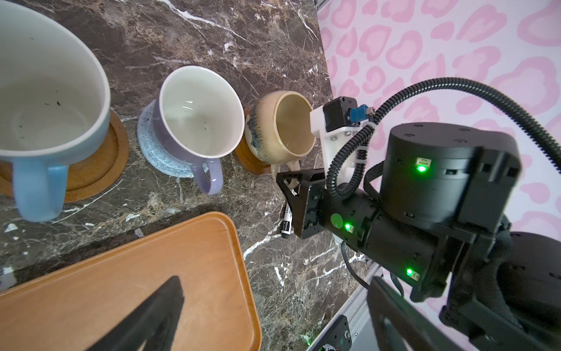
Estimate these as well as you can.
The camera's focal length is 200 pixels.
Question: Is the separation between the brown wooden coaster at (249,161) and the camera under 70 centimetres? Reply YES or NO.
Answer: YES.

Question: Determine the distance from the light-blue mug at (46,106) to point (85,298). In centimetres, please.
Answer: About 17.7 centimetres.

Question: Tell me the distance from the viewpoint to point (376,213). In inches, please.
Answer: About 7.1 inches.

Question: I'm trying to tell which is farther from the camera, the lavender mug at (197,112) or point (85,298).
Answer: The lavender mug at (197,112).

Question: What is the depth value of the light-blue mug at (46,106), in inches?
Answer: About 7.3 inches.

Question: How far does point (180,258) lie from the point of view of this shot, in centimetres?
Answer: About 25.0 centimetres.

